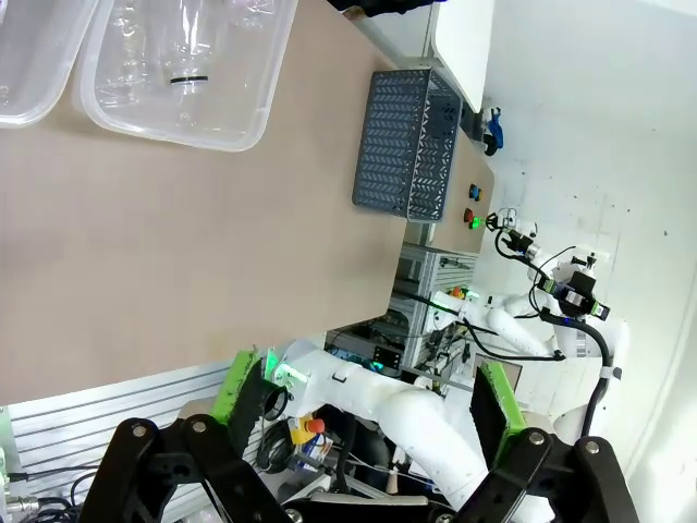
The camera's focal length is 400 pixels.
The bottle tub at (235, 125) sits 19.5 inches from the camera.
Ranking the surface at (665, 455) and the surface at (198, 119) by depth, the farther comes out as the surface at (665, 455).
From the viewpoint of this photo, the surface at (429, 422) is 30.5 inches away.
